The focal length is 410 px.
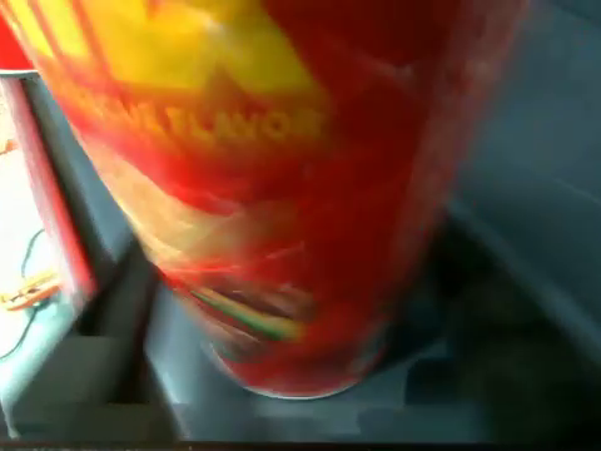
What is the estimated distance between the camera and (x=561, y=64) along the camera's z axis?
0.758 feet

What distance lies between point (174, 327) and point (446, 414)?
9.7 cm

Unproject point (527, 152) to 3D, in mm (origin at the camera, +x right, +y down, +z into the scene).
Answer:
(107, -35, 200)

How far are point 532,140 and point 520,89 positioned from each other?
37mm

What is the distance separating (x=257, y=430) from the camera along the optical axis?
12.9cm

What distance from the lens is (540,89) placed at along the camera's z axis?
0.732 feet

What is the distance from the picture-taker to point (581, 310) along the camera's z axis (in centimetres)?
15.6

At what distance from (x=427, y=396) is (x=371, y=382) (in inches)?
0.72

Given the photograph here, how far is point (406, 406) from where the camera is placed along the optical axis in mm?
134

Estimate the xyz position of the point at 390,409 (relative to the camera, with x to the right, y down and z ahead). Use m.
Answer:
(0.029, 0.059, 0.133)

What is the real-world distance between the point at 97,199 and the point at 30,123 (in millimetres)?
71

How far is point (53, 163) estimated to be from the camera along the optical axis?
0.188 metres

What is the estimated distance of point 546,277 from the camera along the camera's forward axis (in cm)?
16.3

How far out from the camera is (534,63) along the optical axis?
233 millimetres

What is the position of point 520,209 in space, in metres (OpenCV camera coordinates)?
(0.093, -0.007, 0.179)

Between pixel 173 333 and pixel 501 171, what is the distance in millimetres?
160

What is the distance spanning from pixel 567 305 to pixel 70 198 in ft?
0.687

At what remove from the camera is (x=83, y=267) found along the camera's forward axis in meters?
0.157
